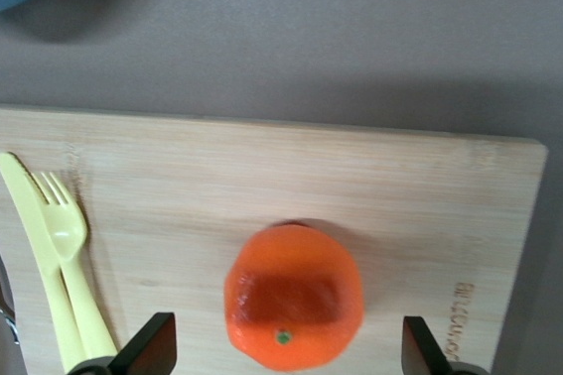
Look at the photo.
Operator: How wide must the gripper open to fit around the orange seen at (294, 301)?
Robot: About 2.7 in.
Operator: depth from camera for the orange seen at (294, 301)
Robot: Depth: 7.2 in.
